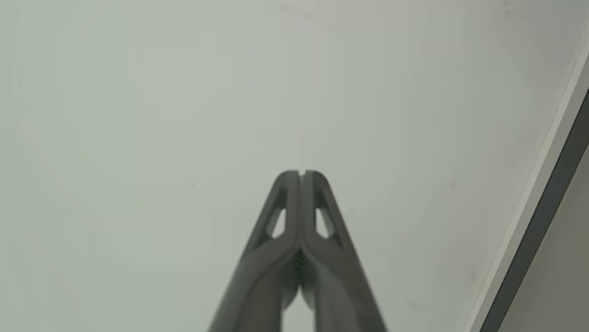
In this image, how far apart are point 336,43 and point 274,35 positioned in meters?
0.081

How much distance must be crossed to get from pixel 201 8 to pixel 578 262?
0.678 m

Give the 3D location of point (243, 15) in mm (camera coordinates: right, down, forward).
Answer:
(-65, -188, 515)

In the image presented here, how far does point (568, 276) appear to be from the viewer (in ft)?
2.154

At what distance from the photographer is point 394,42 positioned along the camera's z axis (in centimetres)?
53.4

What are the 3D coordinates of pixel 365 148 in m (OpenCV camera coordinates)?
(0.103, -0.027, 0.609)

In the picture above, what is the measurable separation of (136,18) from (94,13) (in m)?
0.052

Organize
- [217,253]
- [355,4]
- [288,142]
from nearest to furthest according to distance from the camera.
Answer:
[355,4] < [288,142] < [217,253]

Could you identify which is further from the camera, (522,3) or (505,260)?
(505,260)

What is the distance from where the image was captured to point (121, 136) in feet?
1.948

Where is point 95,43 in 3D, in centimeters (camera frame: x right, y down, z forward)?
(-25.5, -15.7, 52.8)

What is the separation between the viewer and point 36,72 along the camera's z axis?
0.544m

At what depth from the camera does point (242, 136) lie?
1.959 feet

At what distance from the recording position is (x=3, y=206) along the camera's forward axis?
2.113 feet

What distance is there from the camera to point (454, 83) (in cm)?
56.2

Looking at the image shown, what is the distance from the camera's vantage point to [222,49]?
536 mm

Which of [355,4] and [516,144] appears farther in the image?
[516,144]

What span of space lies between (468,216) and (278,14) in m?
0.441

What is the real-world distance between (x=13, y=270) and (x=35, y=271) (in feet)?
0.119

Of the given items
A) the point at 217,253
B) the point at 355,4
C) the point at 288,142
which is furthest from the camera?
the point at 217,253

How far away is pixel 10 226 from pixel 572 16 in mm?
880

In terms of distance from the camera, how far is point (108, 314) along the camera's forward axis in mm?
768

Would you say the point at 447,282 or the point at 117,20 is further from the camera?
the point at 447,282
